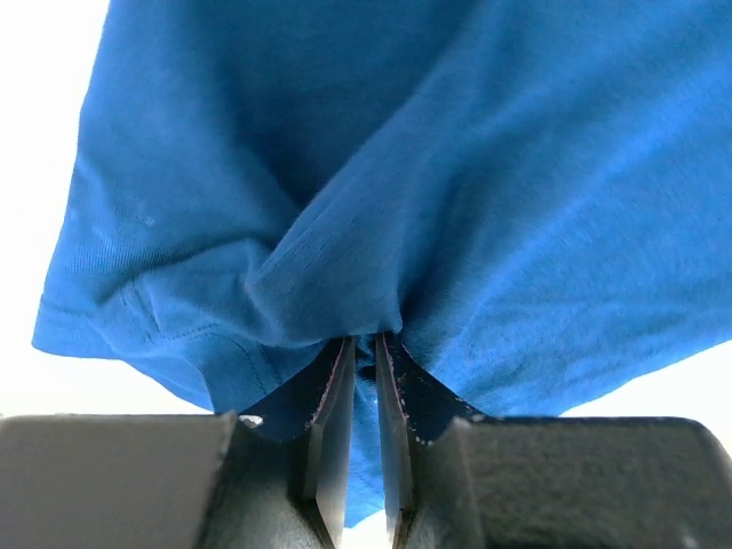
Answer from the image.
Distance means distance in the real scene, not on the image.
(1) Tell me how far it is between point (x=628, y=308) and point (x=235, y=44). Tell me briefly.
Solution: About 129 mm.
(2) Identify whichever of point (x=232, y=180) and point (x=73, y=419) lies farther from the camera. Tell me briefly.
Solution: point (x=232, y=180)
(3) Which is nearest the camera out of point (x=235, y=44) and point (x=628, y=308)? Tell me briefly.
Solution: Point (x=235, y=44), I think.
(4) Tell me the distance between the camera and point (x=206, y=180). Tell me briefly.
Solution: 121 mm from the camera.
